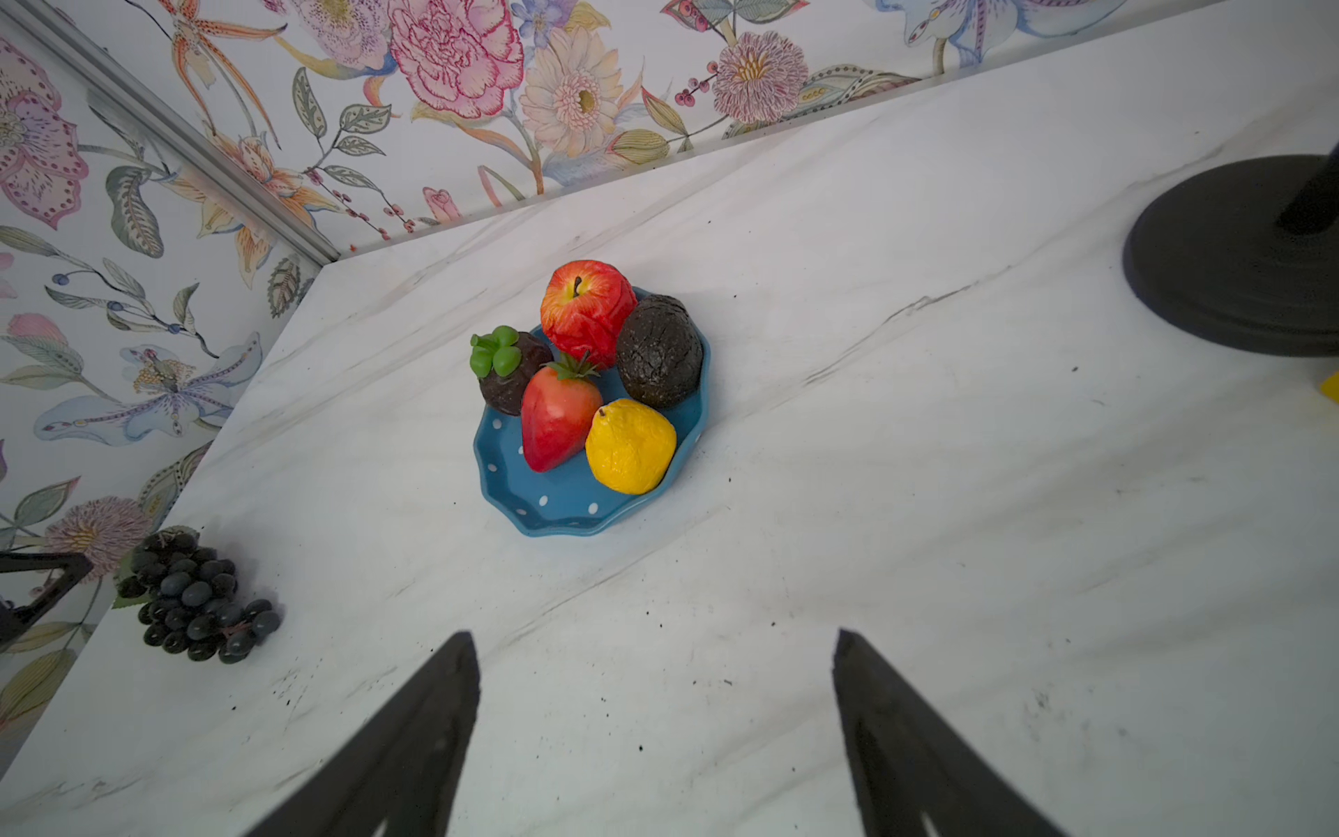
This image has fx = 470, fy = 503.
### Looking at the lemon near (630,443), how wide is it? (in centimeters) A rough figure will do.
5 cm

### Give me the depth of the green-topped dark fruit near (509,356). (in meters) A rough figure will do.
0.34 m

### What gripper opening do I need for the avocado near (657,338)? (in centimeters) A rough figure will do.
6 cm

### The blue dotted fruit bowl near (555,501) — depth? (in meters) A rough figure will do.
0.34 m

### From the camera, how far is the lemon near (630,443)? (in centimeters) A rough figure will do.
28 cm

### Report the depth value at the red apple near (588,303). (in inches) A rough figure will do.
13 in

